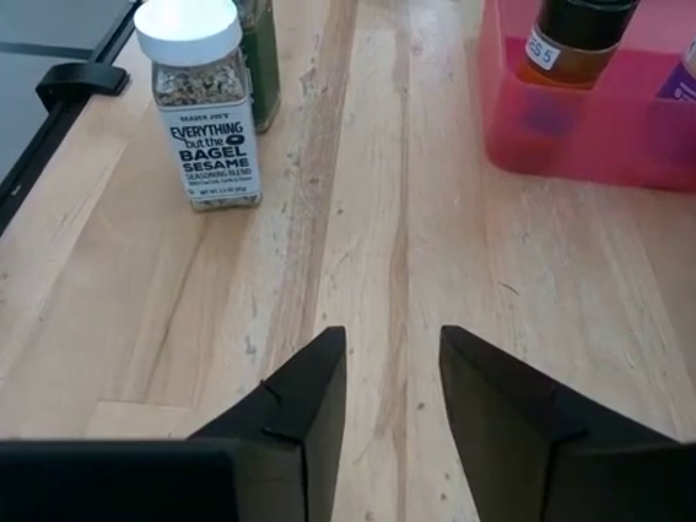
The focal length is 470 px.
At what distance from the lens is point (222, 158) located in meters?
0.248

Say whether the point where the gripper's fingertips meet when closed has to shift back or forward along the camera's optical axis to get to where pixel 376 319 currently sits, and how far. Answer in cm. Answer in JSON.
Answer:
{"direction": "forward", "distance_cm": 13.3}

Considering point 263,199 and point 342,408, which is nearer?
point 342,408

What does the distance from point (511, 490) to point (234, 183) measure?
0.746 feet

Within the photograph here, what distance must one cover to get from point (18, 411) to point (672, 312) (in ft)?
1.081

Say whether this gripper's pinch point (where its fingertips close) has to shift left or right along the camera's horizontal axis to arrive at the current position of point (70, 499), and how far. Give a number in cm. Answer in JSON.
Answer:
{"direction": "left", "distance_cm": 3.2}

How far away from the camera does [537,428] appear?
62 mm

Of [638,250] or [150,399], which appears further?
[638,250]

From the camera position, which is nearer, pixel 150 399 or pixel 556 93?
pixel 150 399

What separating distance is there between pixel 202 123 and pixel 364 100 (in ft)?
0.507

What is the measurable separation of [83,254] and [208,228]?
0.228 ft

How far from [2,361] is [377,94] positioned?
0.946 ft

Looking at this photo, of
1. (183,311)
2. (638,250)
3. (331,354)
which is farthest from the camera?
(638,250)

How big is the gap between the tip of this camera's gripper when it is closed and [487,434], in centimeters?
3.5

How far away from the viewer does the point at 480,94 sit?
358 mm

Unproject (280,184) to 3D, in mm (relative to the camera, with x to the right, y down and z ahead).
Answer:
(-43, -48, 295)

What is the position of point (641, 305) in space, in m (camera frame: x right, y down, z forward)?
(0.159, 0.024, 0.252)

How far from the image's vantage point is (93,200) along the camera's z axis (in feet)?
0.930

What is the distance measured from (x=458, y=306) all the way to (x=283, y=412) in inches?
7.68

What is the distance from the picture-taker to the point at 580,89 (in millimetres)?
260

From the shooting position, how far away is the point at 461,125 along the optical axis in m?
0.335

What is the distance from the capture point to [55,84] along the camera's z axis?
13.31 inches

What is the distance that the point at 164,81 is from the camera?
0.699ft

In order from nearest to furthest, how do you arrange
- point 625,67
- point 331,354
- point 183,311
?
1. point 331,354
2. point 183,311
3. point 625,67

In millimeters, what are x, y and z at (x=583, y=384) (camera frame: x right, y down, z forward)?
(114, 60, 225)

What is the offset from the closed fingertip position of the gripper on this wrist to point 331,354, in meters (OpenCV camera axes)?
(-0.013, -0.001, -0.021)

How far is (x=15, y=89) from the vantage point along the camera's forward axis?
1.611 meters
